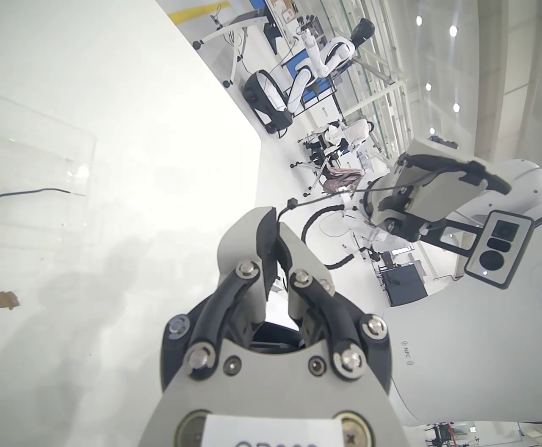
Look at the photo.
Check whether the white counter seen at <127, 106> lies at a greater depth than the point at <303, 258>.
yes

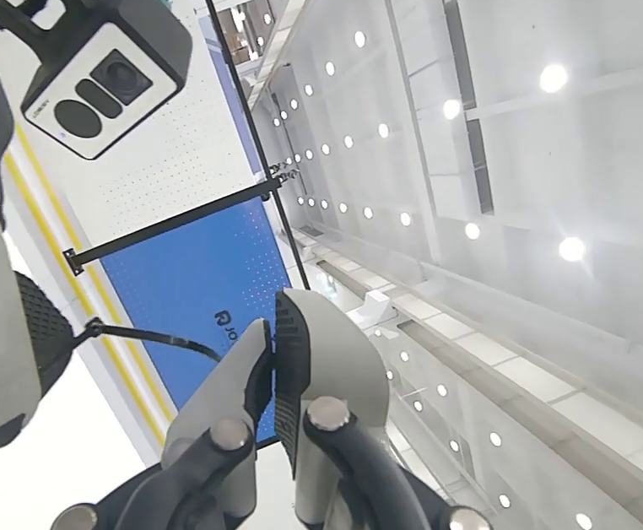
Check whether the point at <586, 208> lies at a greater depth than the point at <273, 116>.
no

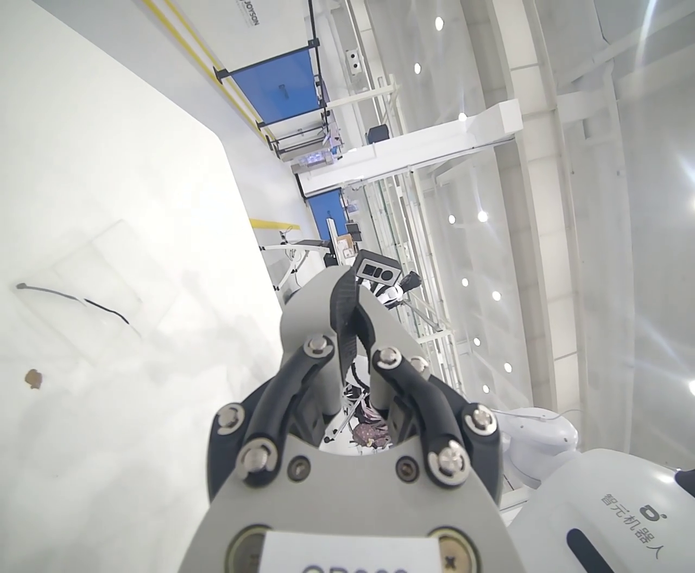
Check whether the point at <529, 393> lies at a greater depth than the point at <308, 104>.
yes

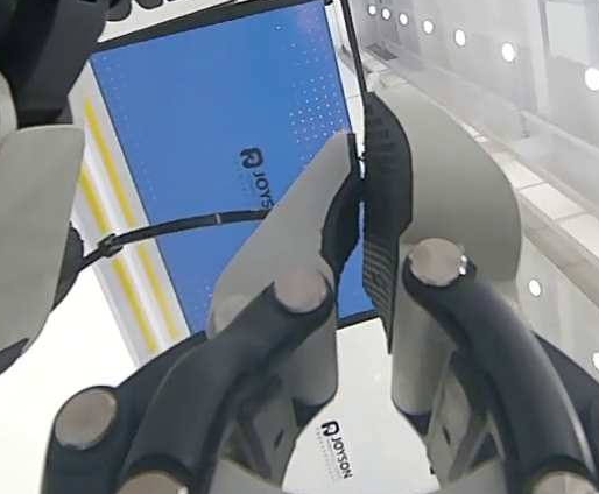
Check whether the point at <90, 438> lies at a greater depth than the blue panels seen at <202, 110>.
no

